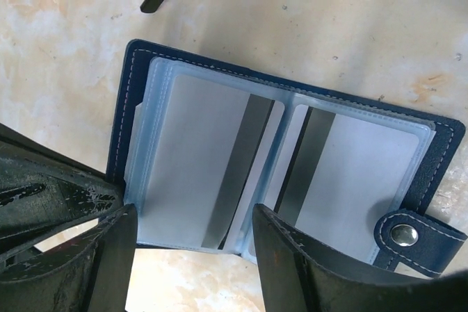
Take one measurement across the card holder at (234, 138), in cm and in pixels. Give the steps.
Real size ≈ 14.4 cm
Edge pixels: (112, 137), (433, 192)
Apparent size = √((433 - 112)² + (192 - 137)²) = 326 px
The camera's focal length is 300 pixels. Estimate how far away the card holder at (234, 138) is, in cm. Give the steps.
Depth = focal length × real size / apparent size = 300 × 14.4 / 326 = 13.3 cm
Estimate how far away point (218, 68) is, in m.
0.132
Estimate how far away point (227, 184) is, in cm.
15.0
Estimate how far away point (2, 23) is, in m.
0.235
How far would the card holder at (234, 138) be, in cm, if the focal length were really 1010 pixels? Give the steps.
Depth = focal length × real size / apparent size = 1010 × 14.4 / 326 = 44.6 cm
